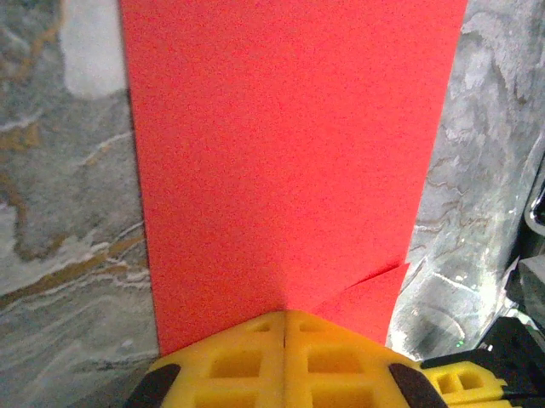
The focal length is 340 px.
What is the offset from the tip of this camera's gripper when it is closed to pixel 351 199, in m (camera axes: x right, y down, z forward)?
(0.020, -0.037, 0.003)

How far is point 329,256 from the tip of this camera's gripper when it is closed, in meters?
0.025

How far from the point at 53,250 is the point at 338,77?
2.57 inches

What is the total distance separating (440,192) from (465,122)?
0.031 m

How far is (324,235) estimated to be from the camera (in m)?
0.093

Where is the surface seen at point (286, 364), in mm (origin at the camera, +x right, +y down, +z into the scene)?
(2, 30, 63)

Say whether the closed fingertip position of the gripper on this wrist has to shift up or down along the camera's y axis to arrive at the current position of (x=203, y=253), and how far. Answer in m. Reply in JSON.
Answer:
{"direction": "up", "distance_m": 0.025}

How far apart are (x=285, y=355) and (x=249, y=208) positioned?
1.20 inches

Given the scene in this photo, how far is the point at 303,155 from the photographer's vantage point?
7.7 centimetres

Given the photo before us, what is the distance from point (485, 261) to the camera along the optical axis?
0.865ft

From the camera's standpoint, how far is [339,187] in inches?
3.55

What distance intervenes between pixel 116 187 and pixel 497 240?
301 mm

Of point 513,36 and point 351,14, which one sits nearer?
point 351,14

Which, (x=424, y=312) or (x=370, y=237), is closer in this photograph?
(x=370, y=237)

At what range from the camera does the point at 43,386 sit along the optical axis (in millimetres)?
53

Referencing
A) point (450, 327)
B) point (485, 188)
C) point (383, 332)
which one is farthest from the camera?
point (450, 327)

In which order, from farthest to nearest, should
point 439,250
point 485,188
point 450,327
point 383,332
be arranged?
point 450,327, point 485,188, point 439,250, point 383,332

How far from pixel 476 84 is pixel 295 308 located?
0.383 ft

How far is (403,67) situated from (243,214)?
0.204 feet

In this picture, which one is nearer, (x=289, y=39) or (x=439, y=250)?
(x=289, y=39)

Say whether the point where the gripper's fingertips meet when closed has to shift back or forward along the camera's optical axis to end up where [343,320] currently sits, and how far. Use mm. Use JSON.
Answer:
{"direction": "forward", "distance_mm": 24}

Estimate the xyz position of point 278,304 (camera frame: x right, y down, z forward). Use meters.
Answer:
(0.000, 0.027, 0.090)

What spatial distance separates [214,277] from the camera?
71mm

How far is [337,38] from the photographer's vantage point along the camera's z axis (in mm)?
72

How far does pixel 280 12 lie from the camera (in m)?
0.060

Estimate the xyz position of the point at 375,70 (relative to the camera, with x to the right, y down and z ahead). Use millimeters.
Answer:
(25, -34, 85)

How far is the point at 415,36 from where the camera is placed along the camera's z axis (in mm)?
92
